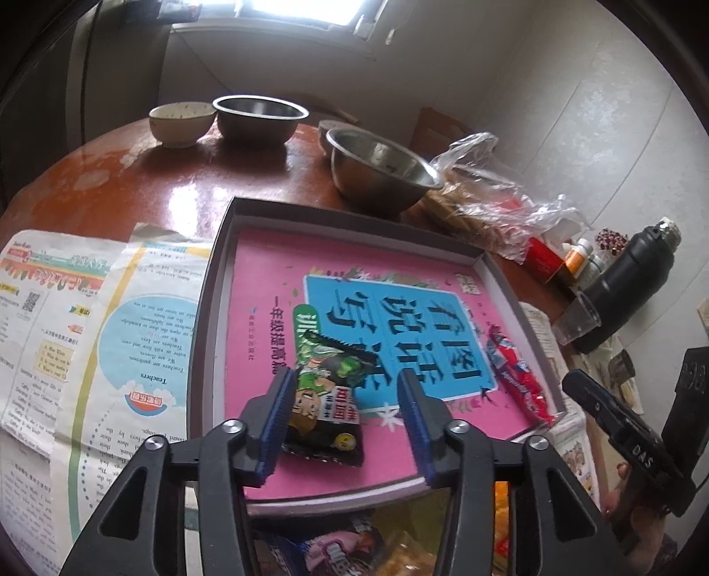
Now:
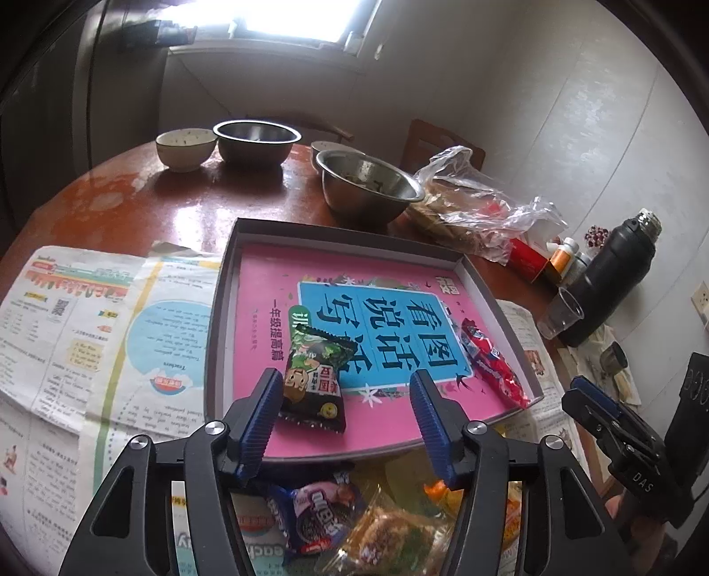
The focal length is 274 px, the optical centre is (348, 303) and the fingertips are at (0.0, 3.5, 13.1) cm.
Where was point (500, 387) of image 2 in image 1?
[526, 403]
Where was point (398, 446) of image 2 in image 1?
[420, 475]
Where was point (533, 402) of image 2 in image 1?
[558, 419]
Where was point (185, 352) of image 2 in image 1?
[166, 361]
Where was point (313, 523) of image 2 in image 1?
[327, 574]
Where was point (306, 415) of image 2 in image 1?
[317, 448]
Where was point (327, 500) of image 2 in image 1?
[345, 550]
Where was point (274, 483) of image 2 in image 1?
[280, 535]
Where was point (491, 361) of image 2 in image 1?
[518, 374]
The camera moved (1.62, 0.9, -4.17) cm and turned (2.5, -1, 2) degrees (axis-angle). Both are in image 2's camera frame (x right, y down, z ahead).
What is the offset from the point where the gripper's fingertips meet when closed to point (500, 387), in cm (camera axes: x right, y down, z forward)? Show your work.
Same point in image 1: (526, 403)
Lens distortion: too large to triangulate
Depth ≈ 23.6 cm
Right of the camera ≈ 15.2 cm
Down from the camera ≈ 8.5 cm
Offset = (right, down, depth) - fingertips = (15.2, 8.5, 23.6) - (0.0, 3.5, 13.1) = (15.2, 5.0, 10.5) cm
If I closed now, would that point be between the fingertips? no
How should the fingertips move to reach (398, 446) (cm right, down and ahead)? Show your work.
Same point in image 1: (420, 475)
Lens distortion: too large to triangulate
Depth ≈ 15.7 cm
Right of the camera ≈ 3.2 cm
Down from the camera ≈ 9.2 cm
Offset = (right, down, depth) - fingertips = (3.2, 9.2, 15.7) - (0.0, 3.5, 13.1) = (3.2, 5.7, 2.6) cm
If I closed now, would that point be between the fingertips? no
